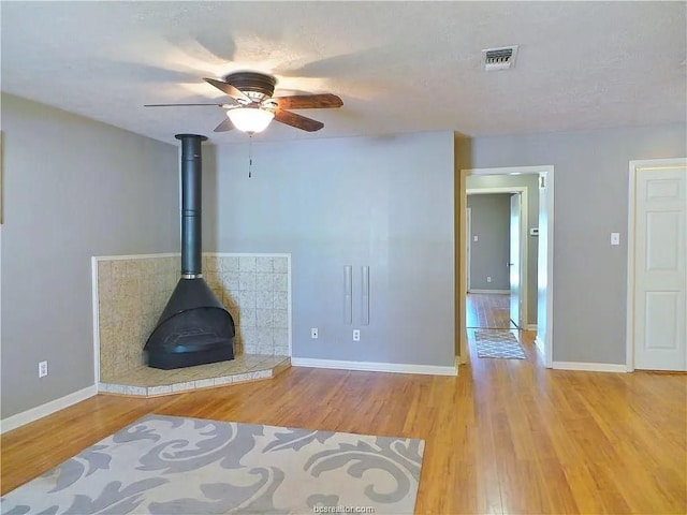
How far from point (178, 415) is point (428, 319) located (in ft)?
7.98

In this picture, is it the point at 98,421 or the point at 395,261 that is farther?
the point at 395,261

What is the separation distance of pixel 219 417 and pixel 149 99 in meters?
2.41

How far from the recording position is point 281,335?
16.0 feet

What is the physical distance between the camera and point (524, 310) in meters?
6.47

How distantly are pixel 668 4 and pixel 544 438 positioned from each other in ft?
8.26

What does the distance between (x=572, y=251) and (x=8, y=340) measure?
16.1 feet

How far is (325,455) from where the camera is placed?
2.73 metres

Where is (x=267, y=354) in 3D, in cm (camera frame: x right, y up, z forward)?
(-83, -106, 488)

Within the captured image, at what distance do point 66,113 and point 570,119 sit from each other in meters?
4.26

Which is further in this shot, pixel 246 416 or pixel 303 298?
pixel 303 298

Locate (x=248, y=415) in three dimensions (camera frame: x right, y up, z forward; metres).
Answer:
(-0.72, -1.20, 3.40)

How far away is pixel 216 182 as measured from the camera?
16.5 feet

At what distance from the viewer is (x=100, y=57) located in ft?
8.21

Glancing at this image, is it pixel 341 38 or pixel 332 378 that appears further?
pixel 332 378

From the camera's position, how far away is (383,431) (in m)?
3.08

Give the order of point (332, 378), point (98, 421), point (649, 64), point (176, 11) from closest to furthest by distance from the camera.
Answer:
point (176, 11) < point (649, 64) < point (98, 421) < point (332, 378)

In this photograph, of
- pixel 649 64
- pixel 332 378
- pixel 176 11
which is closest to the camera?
pixel 176 11

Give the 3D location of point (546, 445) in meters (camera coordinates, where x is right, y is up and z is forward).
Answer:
(1.30, -1.20, 2.85)

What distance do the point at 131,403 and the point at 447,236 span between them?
3.18 meters

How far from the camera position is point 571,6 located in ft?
6.48

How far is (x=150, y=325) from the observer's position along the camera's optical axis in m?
4.61

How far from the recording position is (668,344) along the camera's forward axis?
14.5 ft
